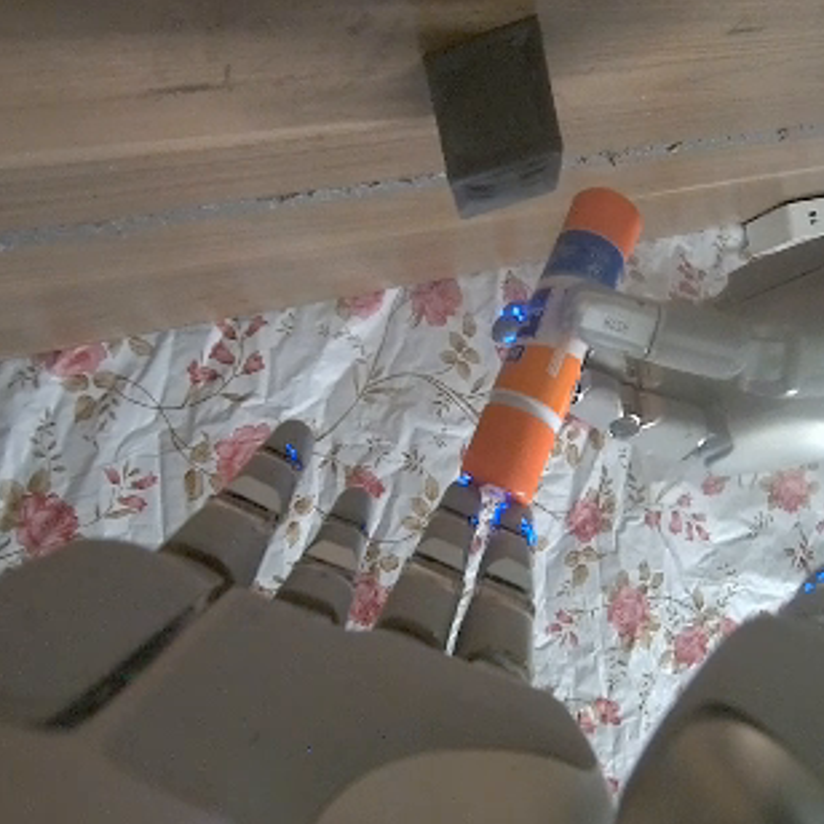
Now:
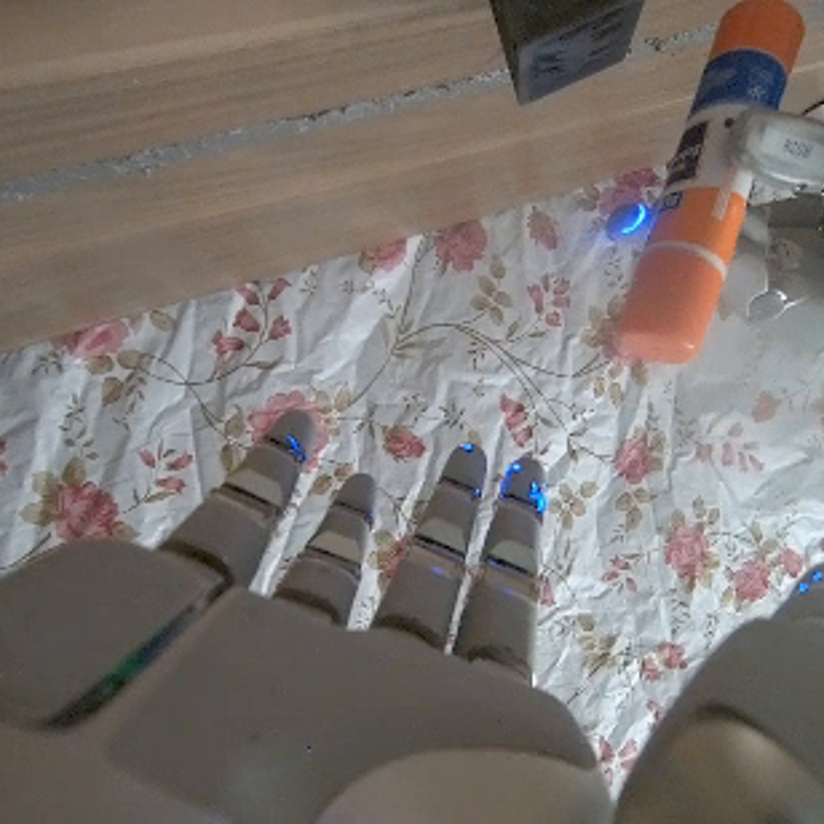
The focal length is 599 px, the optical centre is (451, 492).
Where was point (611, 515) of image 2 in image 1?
[559, 569]
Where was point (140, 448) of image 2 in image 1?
[106, 465]
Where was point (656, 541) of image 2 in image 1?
[600, 600]
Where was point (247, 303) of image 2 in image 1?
[224, 337]
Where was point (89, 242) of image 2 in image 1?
[68, 282]
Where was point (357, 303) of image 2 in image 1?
[330, 346]
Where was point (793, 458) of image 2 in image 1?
[738, 532]
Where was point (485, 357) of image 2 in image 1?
[449, 408]
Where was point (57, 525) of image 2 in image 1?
[17, 532]
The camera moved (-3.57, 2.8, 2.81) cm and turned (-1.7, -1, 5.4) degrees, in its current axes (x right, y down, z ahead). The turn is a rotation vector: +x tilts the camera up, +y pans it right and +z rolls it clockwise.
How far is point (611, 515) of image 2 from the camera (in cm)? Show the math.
Same point in image 1: (559, 569)
Lens distortion: small
Corrected for the turn = (559, 569) rotated by (1.7, 1, -5.4) degrees = (575, 540)
Shift in x = 575 - 611 = -36 px
Pixels from centre = 575 - 451 = 124 px
Depth = (focal length × move right - pixels from centre × move ahead) / shift = (599 × (-3.57) - 124 × 2.81) / (-36) = (-2138.43 - 348.44) / (-36) = -2486.87 / (-36) = 69.1 cm
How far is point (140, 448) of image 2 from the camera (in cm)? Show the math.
Same point in image 1: (106, 465)
Lens distortion: small
Corrected for the turn = (106, 465) rotated by (1.7, 1, -5.4) degrees = (118, 479)
Shift in y = 479 - 448 = 31 px
Pixels from centre = 479 - 492 = -13 px
Depth = (focal length × move down - pixels from centre × move ahead) / shift = (599 × 2.8 - (-13) × 2.81) / 31 = (1677.2 - (-36.53)) / 31 = 1713.73 / 31 = 55.3 cm
